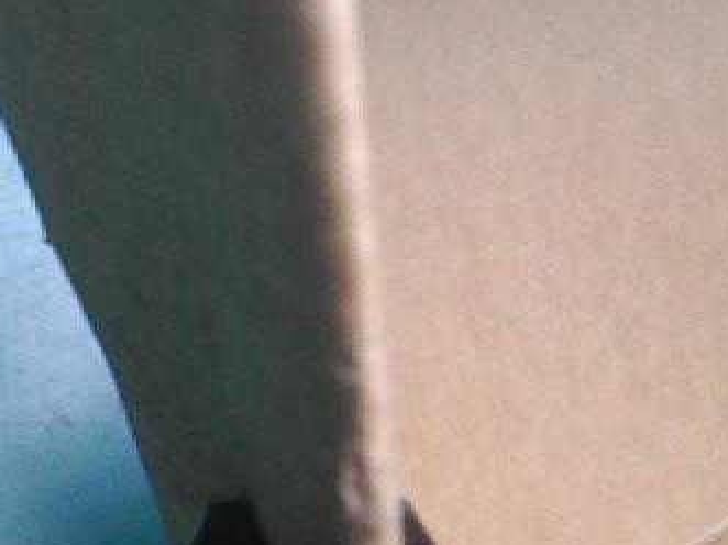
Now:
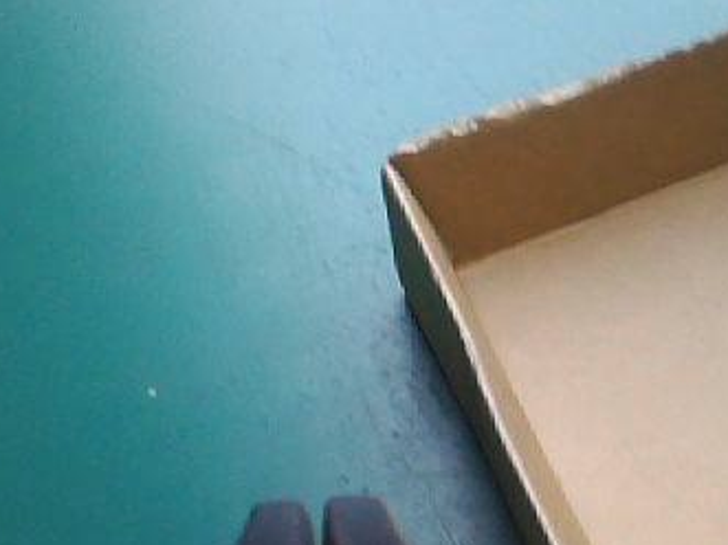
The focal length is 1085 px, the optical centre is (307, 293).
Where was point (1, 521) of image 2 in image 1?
out of view
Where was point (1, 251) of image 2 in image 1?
out of view
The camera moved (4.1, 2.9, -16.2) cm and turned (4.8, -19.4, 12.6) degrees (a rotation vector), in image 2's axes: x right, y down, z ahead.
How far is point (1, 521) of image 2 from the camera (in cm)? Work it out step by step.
Match in image 1: out of view, so can't triangulate
Estimated depth ≈ 46.7 cm
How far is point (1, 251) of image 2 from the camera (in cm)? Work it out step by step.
Match in image 1: out of view, so can't triangulate
Estimated depth ≈ 52.6 cm
